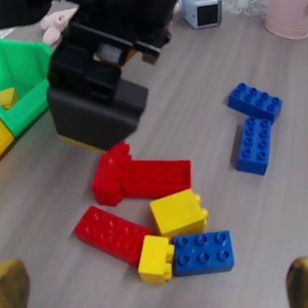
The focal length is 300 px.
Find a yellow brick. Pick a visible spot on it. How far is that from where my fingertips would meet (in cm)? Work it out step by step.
Where the fingertips would meet: pixel (158, 281), depth ≈ 9.0 cm
Yellow brick: pixel (179, 212), depth ≈ 24.0 cm
Ahead = object depth - fingertip depth = 24.0 - 9.0 = 15.0 cm
Right of the fingertips ≈ 2.1 cm
Down from the fingertips ≈ 1.4 cm
Distance = √(ahead² + right² + down²) = √(15.0² + 2.1² + 1.4²) = 15.2 cm
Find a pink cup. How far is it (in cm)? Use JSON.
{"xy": [289, 1], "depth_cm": 43.6}
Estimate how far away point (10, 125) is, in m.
0.322
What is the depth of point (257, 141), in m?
0.301
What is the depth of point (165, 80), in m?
0.416
